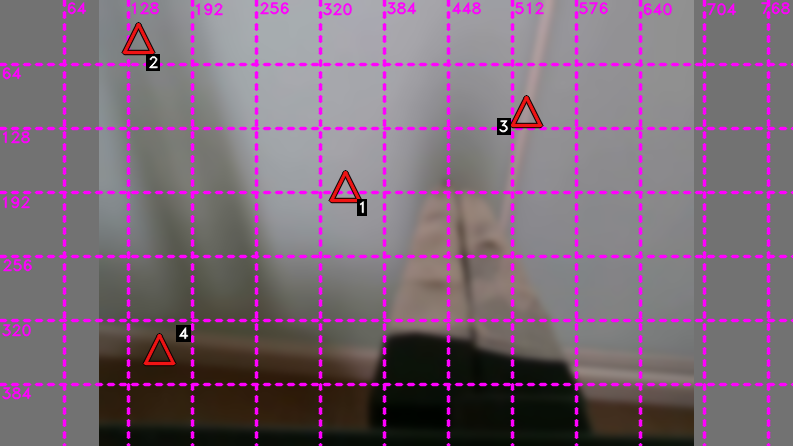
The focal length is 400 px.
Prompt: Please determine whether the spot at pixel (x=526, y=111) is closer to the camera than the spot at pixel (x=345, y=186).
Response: Yes

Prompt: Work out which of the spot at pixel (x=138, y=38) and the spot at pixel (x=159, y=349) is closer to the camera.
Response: That's the spot at pixel (x=138, y=38).

